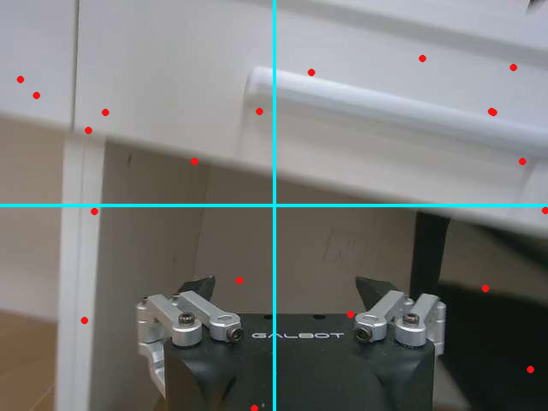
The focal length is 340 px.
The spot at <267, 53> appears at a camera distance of 24.2 centimetres.
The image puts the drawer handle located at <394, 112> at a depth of 23.5 centimetres.
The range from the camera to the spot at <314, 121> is 25.2 centimetres.
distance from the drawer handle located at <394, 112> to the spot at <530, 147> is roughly 10.3 centimetres
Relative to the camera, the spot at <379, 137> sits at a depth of 25.3 centimetres.
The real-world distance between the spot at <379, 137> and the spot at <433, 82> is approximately 5.4 centimetres.
